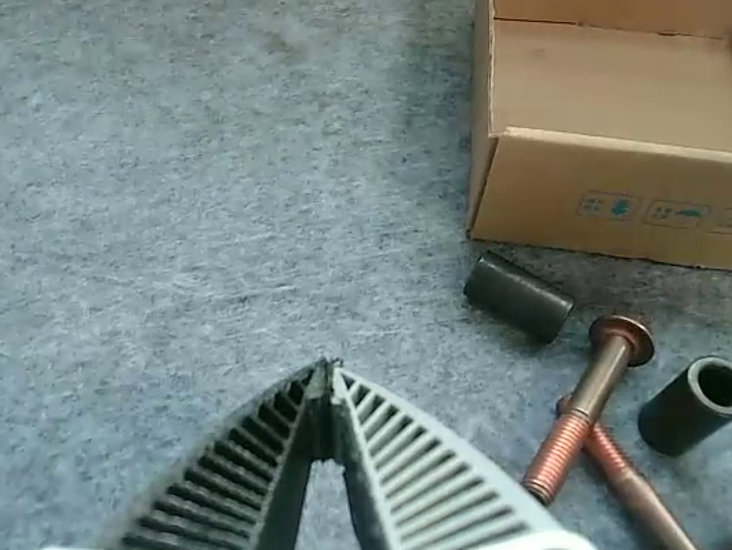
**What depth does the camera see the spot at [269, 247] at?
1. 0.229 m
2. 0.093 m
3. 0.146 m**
1.

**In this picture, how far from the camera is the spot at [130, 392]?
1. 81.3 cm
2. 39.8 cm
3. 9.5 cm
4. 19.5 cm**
4.

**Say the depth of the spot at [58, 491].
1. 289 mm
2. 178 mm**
2.

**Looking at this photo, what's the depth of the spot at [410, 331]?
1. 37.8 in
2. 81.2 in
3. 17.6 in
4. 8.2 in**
4.

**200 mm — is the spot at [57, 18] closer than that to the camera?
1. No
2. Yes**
1.

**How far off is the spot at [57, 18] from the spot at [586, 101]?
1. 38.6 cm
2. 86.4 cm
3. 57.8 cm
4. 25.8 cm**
4.

